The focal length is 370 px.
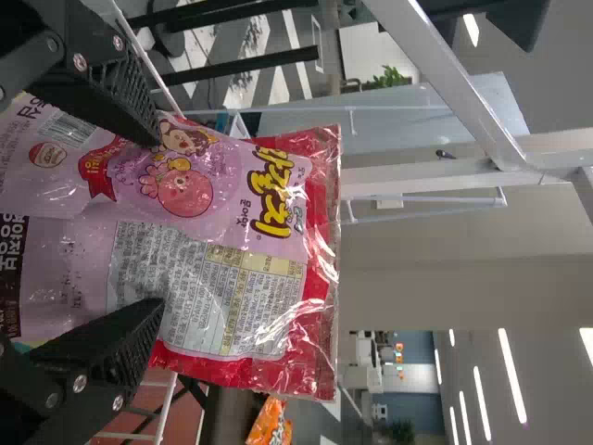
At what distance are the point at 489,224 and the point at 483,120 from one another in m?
1.413

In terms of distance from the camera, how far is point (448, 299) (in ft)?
5.418

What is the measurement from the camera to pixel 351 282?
1.667 meters

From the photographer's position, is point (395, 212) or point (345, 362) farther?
point (345, 362)

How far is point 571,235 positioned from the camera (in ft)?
4.468

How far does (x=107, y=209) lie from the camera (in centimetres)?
13.7

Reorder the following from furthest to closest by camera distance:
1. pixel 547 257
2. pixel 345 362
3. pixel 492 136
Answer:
1. pixel 345 362
2. pixel 547 257
3. pixel 492 136

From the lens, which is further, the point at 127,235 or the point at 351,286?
the point at 351,286

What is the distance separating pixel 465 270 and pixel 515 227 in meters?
0.254

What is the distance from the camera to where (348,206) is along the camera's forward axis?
1469 millimetres

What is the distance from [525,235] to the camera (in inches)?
55.37

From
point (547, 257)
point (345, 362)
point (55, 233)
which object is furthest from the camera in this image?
point (345, 362)

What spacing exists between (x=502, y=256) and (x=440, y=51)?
143.0 cm

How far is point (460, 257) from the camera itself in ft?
4.738

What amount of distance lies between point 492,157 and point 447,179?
2.9 centimetres

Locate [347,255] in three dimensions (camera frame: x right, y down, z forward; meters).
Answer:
(0.203, 0.151, 1.577)

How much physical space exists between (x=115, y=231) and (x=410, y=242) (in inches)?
57.68

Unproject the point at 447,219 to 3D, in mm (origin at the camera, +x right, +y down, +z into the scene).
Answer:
(599, -4, 1492)

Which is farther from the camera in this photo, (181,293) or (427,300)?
(427,300)

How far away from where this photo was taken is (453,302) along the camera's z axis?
1.665m

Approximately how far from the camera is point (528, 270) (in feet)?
4.712

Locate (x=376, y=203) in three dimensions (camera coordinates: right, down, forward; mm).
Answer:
(317, -71, 1531)

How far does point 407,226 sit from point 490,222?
32.6cm
